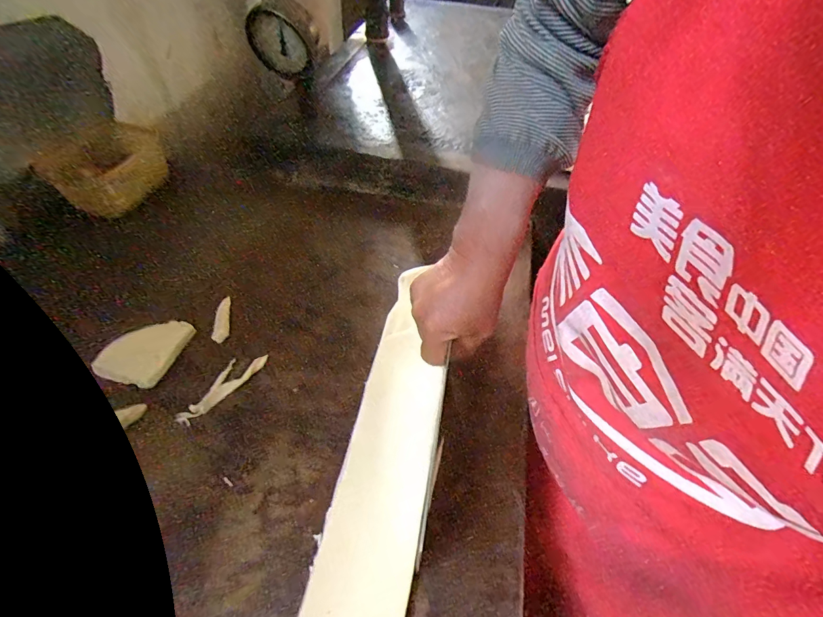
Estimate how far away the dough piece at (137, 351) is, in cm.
41.2
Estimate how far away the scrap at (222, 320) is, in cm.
45.1
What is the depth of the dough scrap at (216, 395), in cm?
39.8
